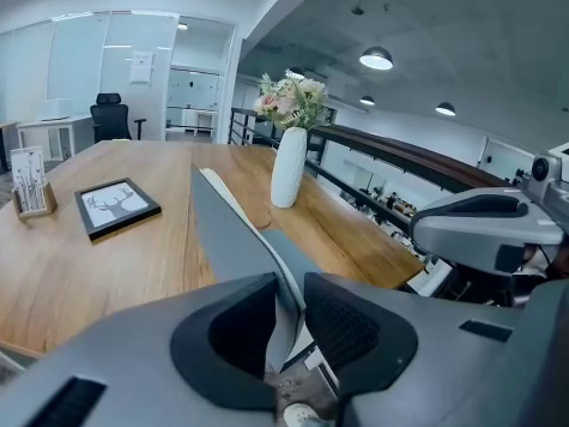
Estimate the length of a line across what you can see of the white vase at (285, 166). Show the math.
Physical span ≈ 7.2 cm
Opposite edges: (273, 164), (303, 170)
Apparent span = √((303 - 273)² + (170 - 164)²) = 31 px
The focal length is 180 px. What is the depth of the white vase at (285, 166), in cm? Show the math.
Distance = focal length · physical span / apparent span = 180 · 7.2 / 31 = 41.8 cm
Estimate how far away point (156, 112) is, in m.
2.474
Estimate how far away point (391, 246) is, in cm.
39.8
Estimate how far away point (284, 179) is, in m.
0.436
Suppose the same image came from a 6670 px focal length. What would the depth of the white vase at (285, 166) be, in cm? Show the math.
Distance = focal length · physical span / apparent span = 6670 · 7.2 / 31 = 1549.2 cm
